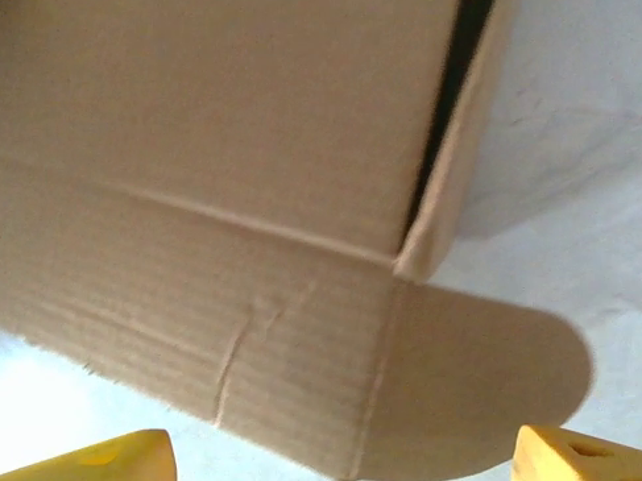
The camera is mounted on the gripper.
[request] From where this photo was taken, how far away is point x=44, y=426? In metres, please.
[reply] 0.226 m
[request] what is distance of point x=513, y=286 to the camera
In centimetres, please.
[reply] 14.3 cm
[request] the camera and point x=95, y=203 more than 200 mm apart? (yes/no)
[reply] no
